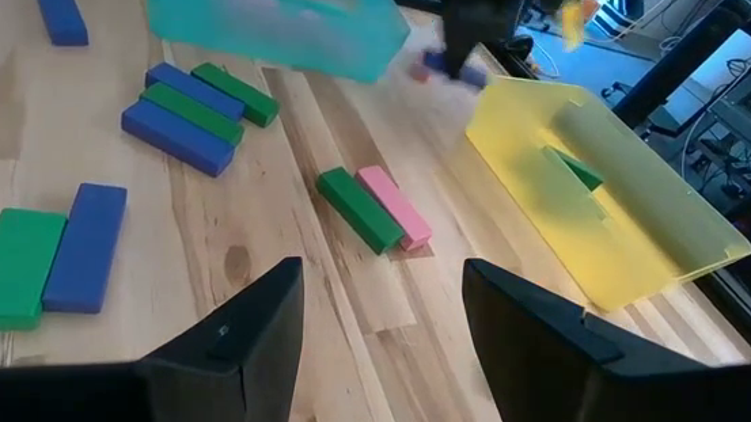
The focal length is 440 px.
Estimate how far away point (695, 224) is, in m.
0.464
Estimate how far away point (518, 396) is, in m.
0.081
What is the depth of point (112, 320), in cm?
22.3
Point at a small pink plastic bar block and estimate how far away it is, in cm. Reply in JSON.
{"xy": [374, 178], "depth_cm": 35.6}
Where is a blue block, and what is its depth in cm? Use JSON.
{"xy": [75, 289], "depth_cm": 21.2}
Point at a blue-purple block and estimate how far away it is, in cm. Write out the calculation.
Pixel: (159, 126)
Opposite edges: (126, 109), (228, 163)
Size in pixels = sqrt((228 - 126)**2 + (163 - 109)**2) = 115 px
Actual size ~ 7.8 cm
Depth = focal length * actual size / size in pixels = 440 * 7.8 / 115 = 29.8 cm
